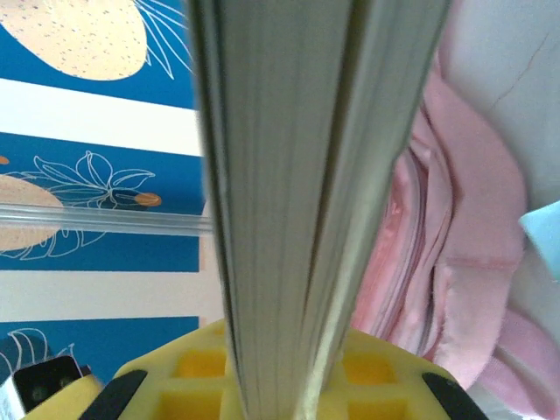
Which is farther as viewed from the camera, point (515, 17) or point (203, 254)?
point (203, 254)

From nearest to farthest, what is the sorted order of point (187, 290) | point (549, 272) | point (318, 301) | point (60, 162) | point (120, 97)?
point (318, 301), point (549, 272), point (120, 97), point (60, 162), point (187, 290)

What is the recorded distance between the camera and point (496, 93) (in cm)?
26.4

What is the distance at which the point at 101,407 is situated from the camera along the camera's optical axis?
0.053 meters

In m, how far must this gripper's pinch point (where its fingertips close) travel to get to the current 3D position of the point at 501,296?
0.193

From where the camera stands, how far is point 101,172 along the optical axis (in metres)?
0.701

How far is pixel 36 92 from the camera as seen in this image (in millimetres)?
508

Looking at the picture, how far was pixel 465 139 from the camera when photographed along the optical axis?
0.850 ft

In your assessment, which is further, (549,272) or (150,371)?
(549,272)

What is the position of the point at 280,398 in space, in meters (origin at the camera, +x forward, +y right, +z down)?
(0.063, 0.000, 0.035)

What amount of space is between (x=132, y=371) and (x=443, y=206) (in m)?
0.227

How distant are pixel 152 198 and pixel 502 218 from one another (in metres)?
0.730

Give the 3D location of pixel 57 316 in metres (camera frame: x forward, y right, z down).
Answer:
(0.721, -0.468, 0.225)

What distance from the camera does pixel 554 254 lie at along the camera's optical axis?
8.37 inches

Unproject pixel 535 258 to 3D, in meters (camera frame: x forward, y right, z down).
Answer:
(0.228, 0.172, 0.032)

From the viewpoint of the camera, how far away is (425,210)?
0.836 feet

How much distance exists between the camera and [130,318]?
0.764 meters

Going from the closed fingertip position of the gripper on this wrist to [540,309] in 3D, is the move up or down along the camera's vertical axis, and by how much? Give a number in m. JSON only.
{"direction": "down", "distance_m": 0.032}

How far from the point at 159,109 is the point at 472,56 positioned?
0.455 metres

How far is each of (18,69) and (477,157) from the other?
0.574 metres

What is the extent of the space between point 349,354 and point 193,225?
86.3 centimetres

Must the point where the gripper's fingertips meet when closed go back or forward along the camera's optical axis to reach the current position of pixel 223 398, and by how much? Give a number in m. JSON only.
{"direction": "back", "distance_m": 0.037}

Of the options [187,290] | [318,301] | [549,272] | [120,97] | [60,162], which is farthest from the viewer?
[187,290]

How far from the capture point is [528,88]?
24.1cm

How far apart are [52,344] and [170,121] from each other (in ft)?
1.701

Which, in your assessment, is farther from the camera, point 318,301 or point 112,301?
point 112,301

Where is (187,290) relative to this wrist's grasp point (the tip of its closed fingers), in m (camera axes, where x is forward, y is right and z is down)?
(0.740, -0.221, 0.161)
